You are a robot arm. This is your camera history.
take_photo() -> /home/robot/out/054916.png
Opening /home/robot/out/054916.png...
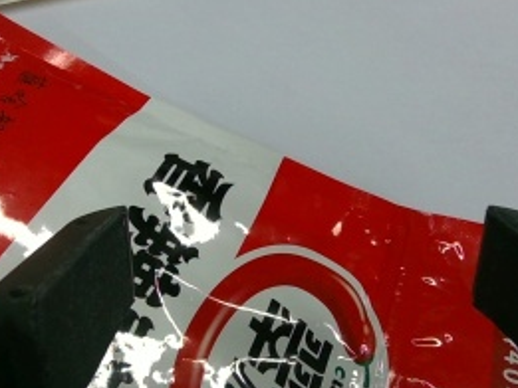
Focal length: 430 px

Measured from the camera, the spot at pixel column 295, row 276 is 14.3 cm away.
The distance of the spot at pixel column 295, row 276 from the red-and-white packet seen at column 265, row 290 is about 1.2 cm.
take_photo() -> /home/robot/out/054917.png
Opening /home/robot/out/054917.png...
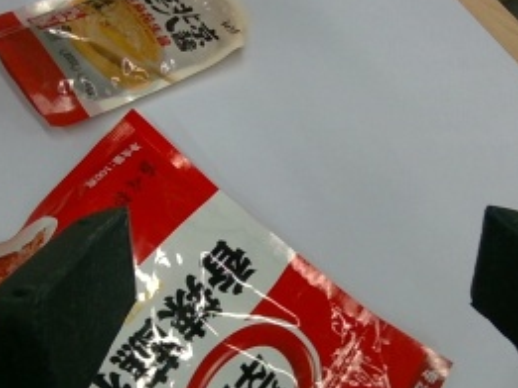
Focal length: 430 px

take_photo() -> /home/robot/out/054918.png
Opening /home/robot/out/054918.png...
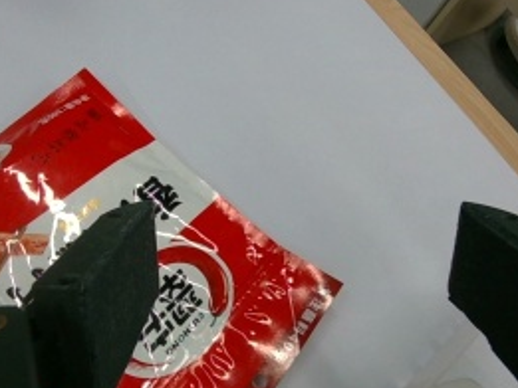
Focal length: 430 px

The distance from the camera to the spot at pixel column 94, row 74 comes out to 31.0 cm.
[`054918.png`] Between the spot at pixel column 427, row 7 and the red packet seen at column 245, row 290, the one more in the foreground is the red packet seen at column 245, row 290.
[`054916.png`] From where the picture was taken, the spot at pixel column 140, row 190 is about 14.0 cm away.
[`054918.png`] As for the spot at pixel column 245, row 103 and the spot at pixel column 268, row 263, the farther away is the spot at pixel column 245, row 103.
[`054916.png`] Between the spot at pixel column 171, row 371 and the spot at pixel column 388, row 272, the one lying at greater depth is the spot at pixel column 388, row 272.
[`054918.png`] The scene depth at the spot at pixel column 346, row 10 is 45.5 cm.
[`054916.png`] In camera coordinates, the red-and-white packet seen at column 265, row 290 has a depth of 13.7 cm.
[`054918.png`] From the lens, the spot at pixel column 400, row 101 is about 40.9 cm away.
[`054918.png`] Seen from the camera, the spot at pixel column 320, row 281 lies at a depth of 27.0 cm.
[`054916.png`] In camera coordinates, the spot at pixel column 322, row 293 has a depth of 14.1 cm.
